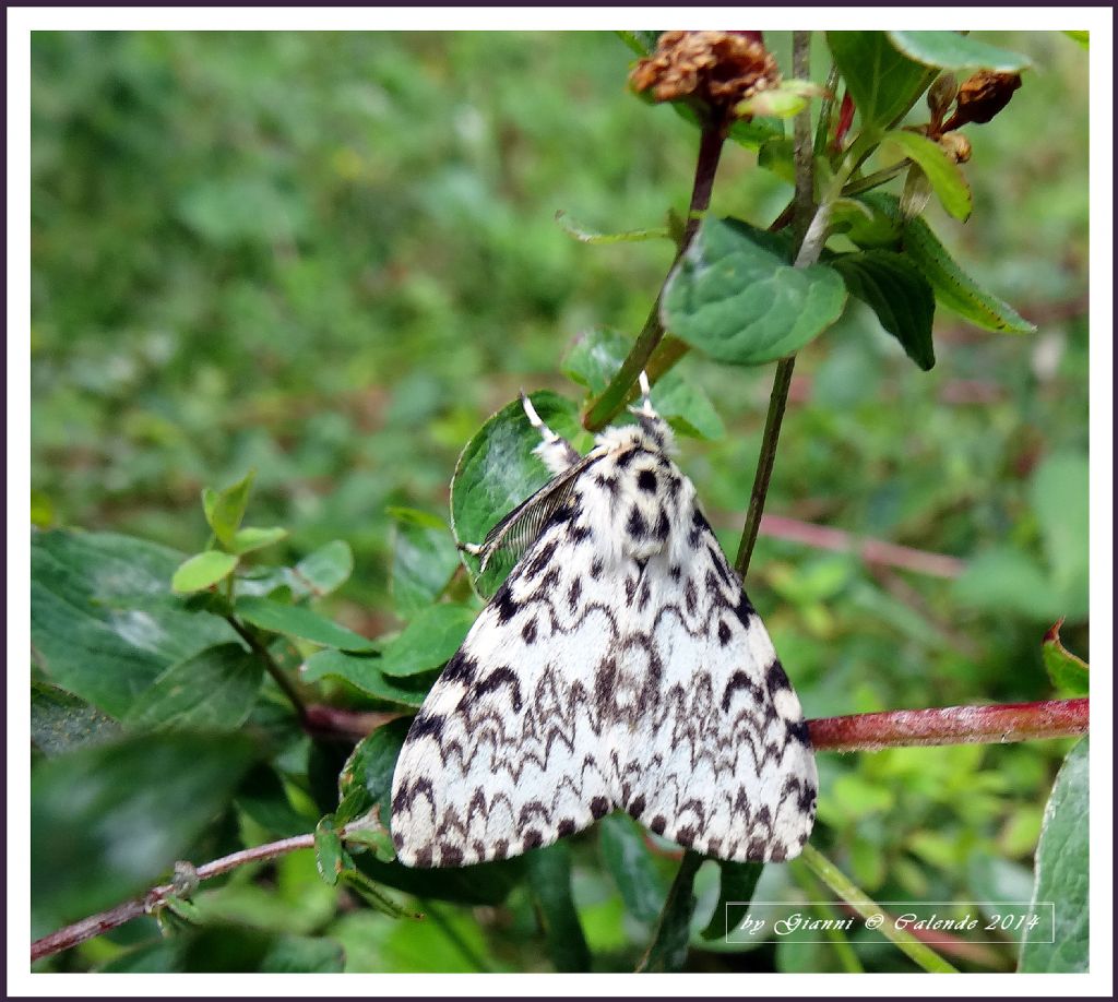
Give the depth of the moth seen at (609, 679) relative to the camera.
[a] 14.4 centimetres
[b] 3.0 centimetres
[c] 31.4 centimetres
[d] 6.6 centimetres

[d]

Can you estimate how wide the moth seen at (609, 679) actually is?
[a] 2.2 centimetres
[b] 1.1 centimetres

[a]

